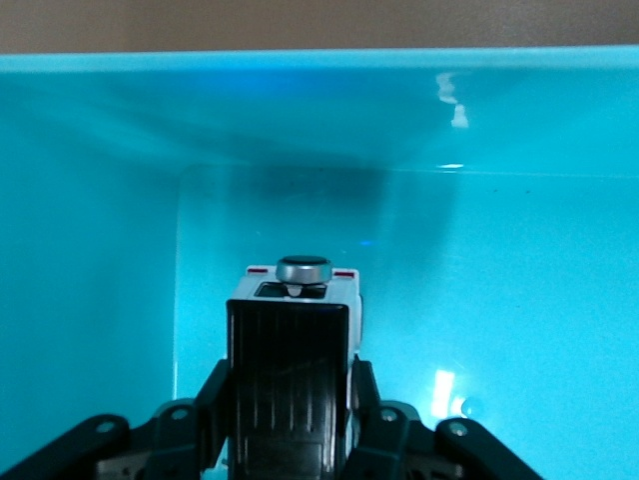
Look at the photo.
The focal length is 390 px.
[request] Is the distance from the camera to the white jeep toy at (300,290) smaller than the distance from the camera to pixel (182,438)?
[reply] No.
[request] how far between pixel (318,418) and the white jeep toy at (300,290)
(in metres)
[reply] 0.043 m.
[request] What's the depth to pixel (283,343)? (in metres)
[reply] 0.131 m.
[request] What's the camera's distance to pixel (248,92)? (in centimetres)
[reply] 12.1 cm.
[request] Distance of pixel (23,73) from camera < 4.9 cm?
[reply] No.
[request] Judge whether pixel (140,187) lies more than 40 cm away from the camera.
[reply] No.
